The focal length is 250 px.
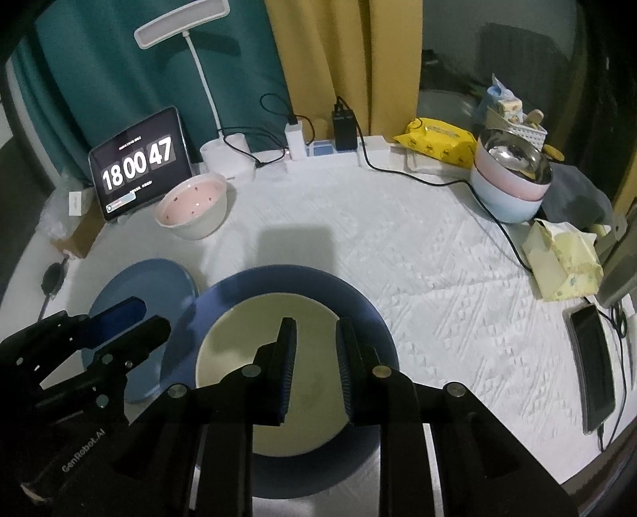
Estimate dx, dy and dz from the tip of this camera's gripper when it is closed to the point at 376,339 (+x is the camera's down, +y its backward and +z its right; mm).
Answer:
(14, -15, 37)

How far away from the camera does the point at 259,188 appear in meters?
0.397

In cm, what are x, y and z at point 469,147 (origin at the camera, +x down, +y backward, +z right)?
(-18.4, -31.2, 25.1)

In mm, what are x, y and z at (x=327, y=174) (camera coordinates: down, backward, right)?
(-143, -395, 19)

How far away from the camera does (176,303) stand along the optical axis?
256mm

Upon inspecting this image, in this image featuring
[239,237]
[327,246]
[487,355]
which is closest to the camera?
[487,355]

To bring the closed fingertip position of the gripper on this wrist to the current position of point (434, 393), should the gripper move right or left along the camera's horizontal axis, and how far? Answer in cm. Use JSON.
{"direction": "right", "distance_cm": 4.0}

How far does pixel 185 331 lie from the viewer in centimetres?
16.5

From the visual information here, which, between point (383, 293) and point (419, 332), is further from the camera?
point (383, 293)

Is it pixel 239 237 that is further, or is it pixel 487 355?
pixel 239 237

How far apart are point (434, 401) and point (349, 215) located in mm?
284

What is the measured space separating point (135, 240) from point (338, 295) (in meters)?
0.403

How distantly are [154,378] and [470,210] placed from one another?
1.527ft

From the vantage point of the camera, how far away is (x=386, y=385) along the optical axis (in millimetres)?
71

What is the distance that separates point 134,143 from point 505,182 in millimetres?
633

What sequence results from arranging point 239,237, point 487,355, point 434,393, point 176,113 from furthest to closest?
1. point 176,113
2. point 239,237
3. point 487,355
4. point 434,393

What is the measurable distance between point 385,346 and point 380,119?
0.401 meters

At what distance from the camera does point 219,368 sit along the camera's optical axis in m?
0.156

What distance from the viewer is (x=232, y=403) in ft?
0.200

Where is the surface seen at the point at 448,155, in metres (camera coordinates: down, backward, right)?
(-0.170, -0.333, 0.218)

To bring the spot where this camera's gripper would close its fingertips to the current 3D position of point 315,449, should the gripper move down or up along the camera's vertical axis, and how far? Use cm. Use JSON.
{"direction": "down", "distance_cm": 8.3}

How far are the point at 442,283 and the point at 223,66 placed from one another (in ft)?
1.648

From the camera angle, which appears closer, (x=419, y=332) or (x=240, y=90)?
(x=419, y=332)

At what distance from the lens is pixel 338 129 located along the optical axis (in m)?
0.360

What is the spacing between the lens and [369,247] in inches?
11.39

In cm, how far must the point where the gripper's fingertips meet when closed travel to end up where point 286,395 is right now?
5.8

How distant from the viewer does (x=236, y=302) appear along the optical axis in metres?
0.183
